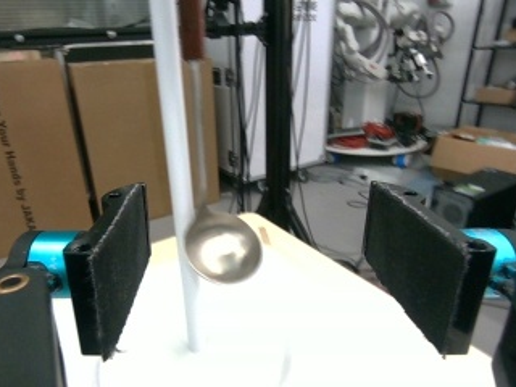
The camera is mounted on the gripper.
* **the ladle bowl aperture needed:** 65 mm
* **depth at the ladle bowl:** 297 mm
